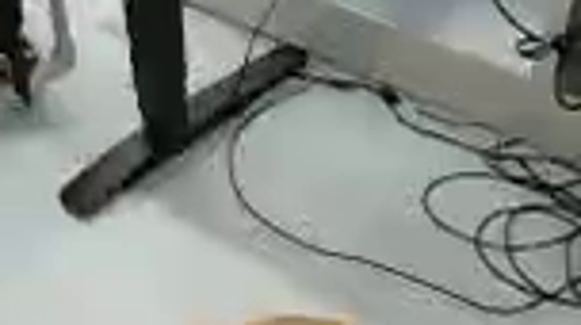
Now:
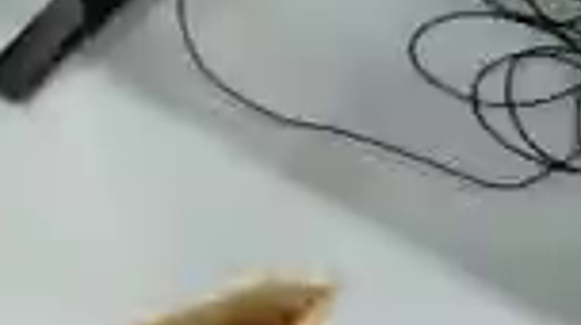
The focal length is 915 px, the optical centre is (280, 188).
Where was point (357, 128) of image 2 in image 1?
[376, 258]
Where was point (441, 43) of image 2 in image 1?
[450, 196]
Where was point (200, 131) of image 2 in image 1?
[239, 253]
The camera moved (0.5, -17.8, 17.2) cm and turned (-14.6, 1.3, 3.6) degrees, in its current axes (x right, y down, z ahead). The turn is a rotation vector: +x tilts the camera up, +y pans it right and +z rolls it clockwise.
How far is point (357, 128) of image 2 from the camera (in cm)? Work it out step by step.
Match in image 1: (376, 258)
Lens distortion: small
With the camera's turn undone = (376, 258) rotated by (14.6, -1.3, -3.6) degrees = (353, 18)
Disparity in y = 18 - 128 = -110 px
Pixels from centre = 18 - 188 = -170 px
Depth = (focal length × move down - pixels from centre × move ahead) / disparity = (915 × (-17.8) - (-170) × 17.2) / (-110) = (-16287 - (-2924)) / (-110) = -13363 / (-110) = 121.5 cm
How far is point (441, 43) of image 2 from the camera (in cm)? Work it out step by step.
Match in image 1: (450, 196)
Lens distortion: small
With the camera's turn undone = (450, 196) rotated by (14.6, -1.3, -3.6) degrees = (426, -52)
Disparity in y = -52 - 43 = -95 px
Pixels from centre = -52 - 188 = -240 px
Depth = (focal length × move down - pixels from centre × move ahead) / disparity = (915 × (-17.8) - (-240) × 17.2) / (-95) = (-16287 - (-4128)) / (-95) = -12159 / (-95) = 128.0 cm
